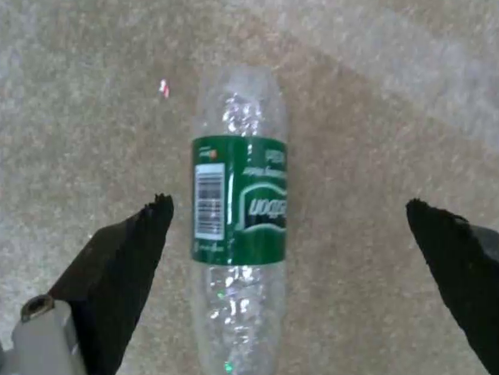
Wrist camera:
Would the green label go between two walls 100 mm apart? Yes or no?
yes
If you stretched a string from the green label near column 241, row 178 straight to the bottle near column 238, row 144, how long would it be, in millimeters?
15
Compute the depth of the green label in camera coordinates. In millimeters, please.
163
